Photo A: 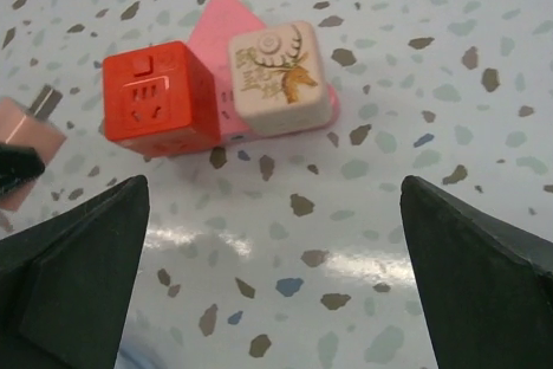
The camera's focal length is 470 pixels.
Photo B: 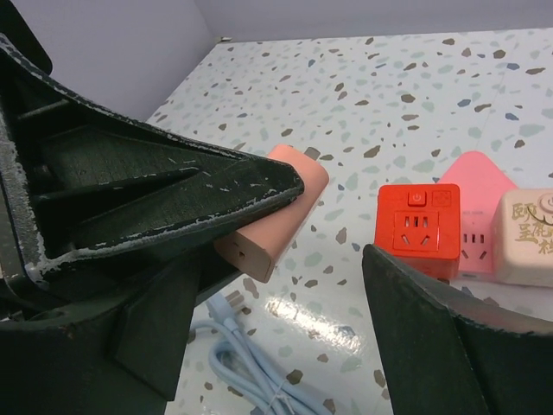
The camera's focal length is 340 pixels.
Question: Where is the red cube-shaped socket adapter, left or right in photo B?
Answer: Right.

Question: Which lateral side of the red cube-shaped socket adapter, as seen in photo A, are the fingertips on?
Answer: Right.

